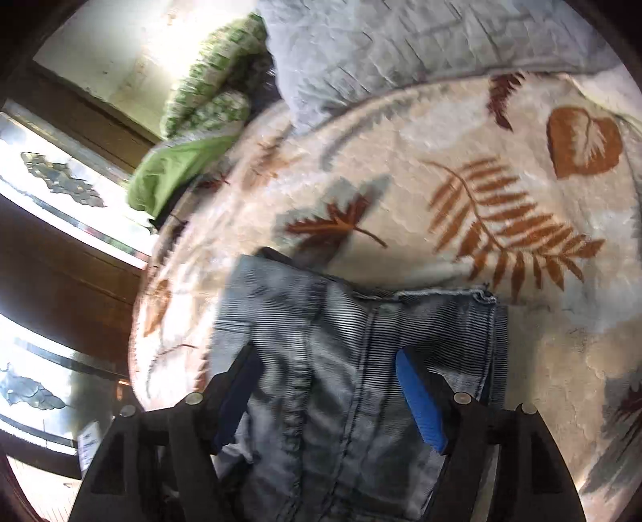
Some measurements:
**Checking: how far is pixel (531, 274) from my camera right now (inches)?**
4.9

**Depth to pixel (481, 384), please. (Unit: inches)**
4.0

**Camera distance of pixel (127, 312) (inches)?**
30.3

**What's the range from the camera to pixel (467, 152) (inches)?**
7.6

